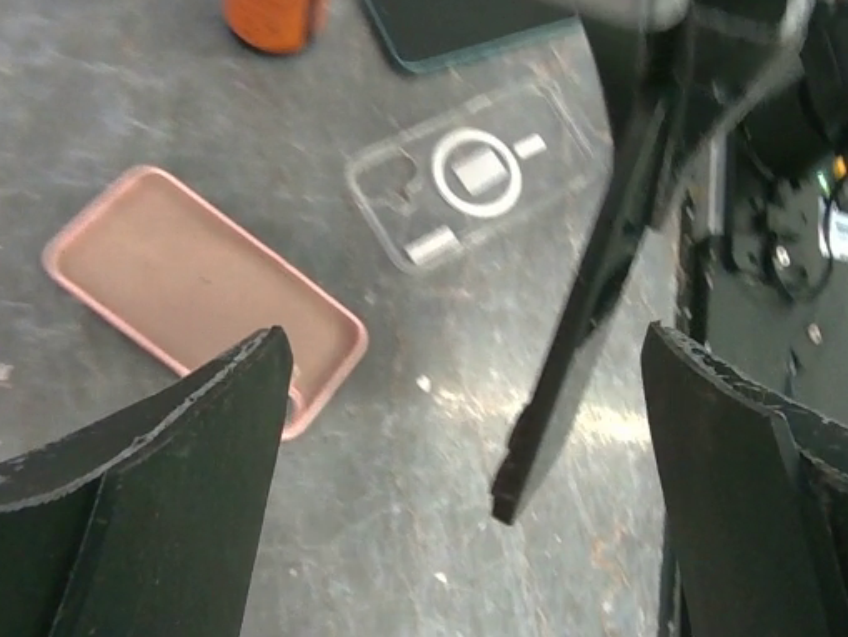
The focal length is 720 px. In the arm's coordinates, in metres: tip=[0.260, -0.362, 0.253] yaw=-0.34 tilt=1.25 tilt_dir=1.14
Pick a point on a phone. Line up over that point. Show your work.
Phone: at (447, 19)
Where the gripper would land: (355, 452)
Offset right in the picture ≈ 0.044 m
Offset up in the picture ≈ 0.269 m
Picture right, in the arm's axes = (cos(yaw), sin(yaw)) = (cos(-0.34), sin(-0.34)) = (0.943, -0.333)
Picture up, in the arm's axes = (-sin(yaw), cos(yaw)) = (0.333, 0.943)
Move = offset right × picture right + offset up × picture up = 0.044 × (0.943, -0.333) + 0.269 × (0.333, 0.943) = (0.131, 0.239) m
New position = tip + move = (0.260, -0.362) + (0.131, 0.239) = (0.391, -0.123) m
Length of the move = √(0.131² + 0.239²) = 0.273 m
Lined up before moving (within 0.02 m)? 0.273 ≥ 0.02, so no
